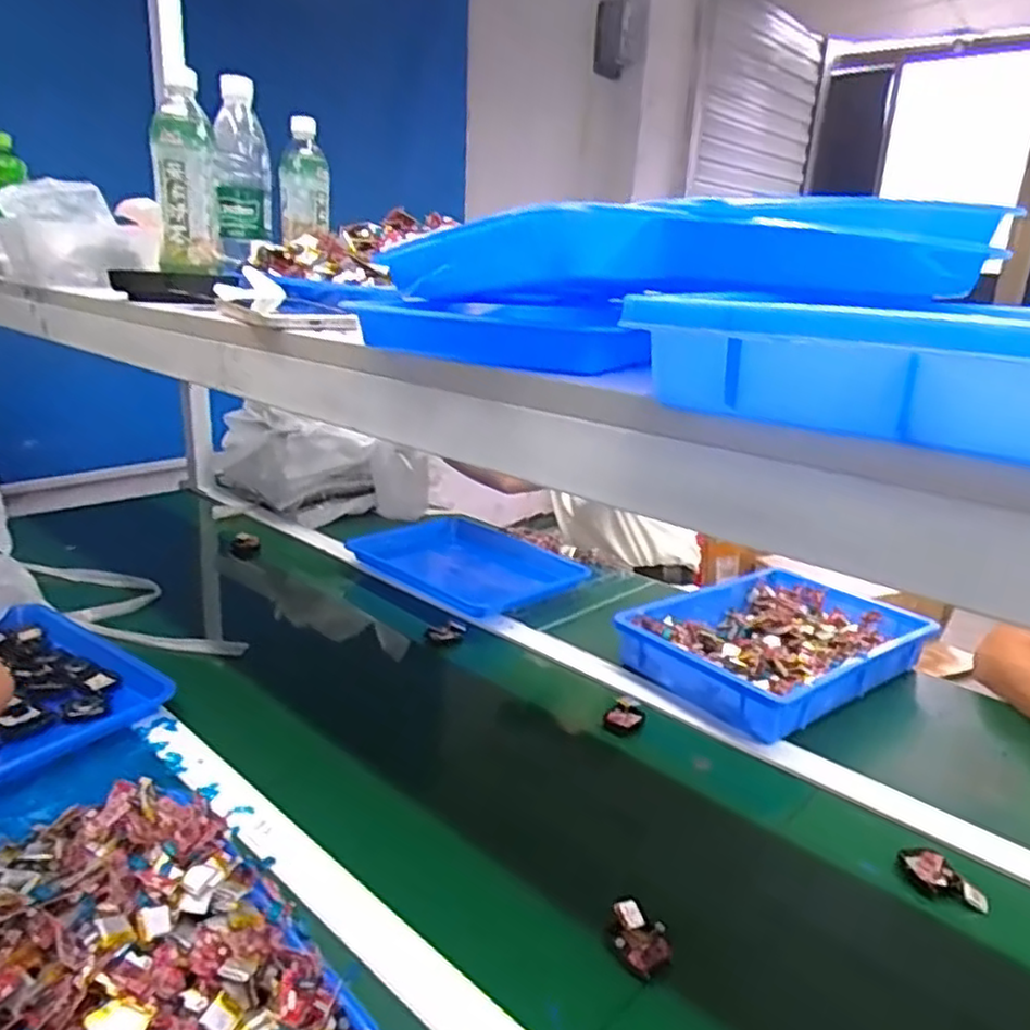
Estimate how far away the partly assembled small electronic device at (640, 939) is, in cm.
57.5
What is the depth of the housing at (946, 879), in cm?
65.1
